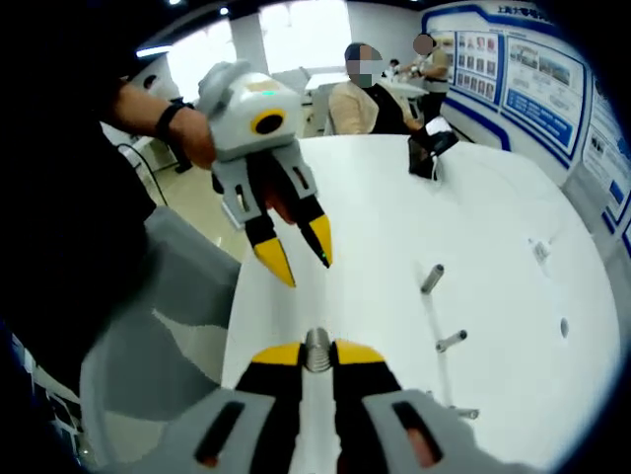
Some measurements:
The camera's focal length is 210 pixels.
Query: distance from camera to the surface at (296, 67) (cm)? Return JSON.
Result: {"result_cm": 290.2}
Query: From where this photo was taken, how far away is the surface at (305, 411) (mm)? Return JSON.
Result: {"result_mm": 177}
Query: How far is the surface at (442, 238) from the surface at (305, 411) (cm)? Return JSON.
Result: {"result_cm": 32.7}
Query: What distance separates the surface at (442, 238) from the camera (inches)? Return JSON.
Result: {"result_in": 12.1}
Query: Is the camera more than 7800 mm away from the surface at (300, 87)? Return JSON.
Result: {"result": false}
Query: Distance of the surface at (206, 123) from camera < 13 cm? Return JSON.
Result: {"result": false}
